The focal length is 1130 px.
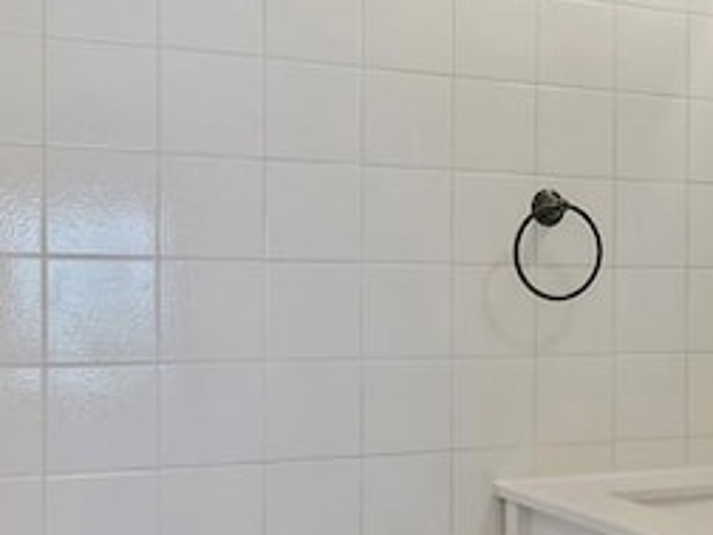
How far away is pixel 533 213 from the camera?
71.2 inches

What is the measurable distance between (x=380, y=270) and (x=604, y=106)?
0.48 metres

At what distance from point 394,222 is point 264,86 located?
0.91 ft

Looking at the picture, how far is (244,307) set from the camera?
169 cm

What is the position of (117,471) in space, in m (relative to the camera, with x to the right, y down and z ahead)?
(-0.33, 0.29, 1.64)

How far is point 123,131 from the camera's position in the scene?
1.65m

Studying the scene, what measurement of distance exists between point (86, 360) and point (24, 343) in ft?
0.27

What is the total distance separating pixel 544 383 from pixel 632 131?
1.49ft

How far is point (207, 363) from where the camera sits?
5.49 ft

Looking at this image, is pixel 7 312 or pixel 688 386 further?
pixel 688 386

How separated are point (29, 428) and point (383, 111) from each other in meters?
0.68

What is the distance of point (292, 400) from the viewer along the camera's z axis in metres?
1.71

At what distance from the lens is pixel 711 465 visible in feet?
6.24

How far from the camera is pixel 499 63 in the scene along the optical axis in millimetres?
1809

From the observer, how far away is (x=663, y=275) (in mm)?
1880

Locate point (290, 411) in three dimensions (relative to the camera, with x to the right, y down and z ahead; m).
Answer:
(-0.09, 0.21, 1.70)

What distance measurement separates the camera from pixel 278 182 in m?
1.71

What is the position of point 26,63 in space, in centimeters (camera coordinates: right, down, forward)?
(-44, -27, 162)

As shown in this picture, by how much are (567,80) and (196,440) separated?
2.68ft
